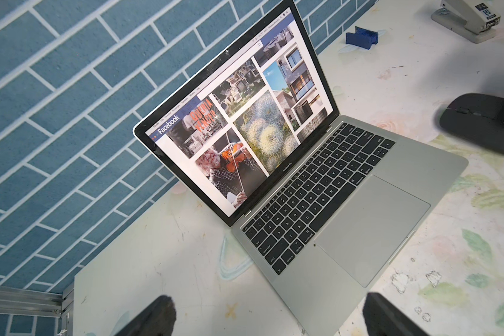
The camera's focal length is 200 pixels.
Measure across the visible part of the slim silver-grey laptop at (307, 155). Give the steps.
Actual size: about 34.3 cm
Opposite edges: (219, 54), (394, 255)
Size in pixels = sqrt((394 - 219)^2 + (255 - 54)^2) = 267 px
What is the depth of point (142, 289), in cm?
37.8
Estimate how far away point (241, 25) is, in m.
0.425
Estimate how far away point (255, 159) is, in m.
0.344
